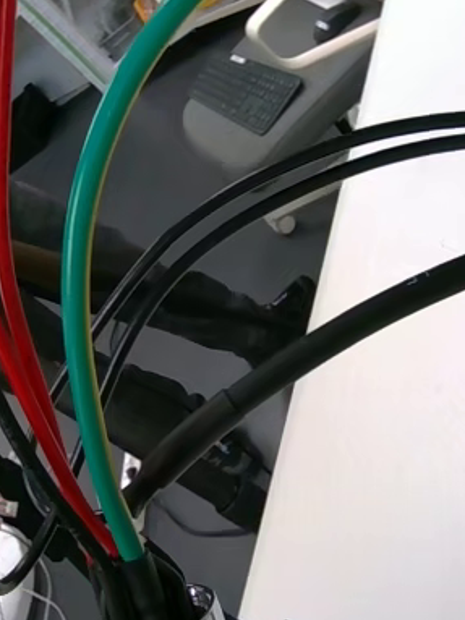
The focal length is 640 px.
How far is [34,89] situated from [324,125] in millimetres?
2962

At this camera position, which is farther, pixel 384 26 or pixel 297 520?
pixel 384 26

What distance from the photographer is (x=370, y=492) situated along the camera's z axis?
1.376 ft

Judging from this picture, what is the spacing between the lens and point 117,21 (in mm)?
3377

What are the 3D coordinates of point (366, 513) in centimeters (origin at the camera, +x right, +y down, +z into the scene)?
(8.8, 13.4, 41.2)

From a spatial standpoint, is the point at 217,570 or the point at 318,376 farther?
the point at 217,570

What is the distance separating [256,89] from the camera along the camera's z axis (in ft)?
4.651

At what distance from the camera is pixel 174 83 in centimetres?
295.1

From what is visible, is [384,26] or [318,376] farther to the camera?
[384,26]

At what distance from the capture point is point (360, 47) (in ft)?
3.989

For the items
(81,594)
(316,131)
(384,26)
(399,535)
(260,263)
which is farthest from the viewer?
(260,263)

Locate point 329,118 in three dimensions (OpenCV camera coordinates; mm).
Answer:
(186, -367, 1279)

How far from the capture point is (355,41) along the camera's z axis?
1203 mm

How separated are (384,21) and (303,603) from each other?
23.92 inches

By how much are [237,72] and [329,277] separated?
1108 mm

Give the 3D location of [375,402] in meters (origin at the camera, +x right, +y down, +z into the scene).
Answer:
(0.101, 0.067, 0.457)

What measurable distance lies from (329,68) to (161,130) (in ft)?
5.238

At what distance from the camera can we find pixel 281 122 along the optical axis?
4.215ft

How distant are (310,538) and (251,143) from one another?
3.326 ft

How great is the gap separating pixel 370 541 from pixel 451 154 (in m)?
0.322

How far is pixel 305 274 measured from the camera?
5.698 ft

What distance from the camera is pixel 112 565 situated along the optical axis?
8.4 cm

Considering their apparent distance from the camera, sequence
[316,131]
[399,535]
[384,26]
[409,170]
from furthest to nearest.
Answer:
[316,131] > [384,26] > [409,170] > [399,535]
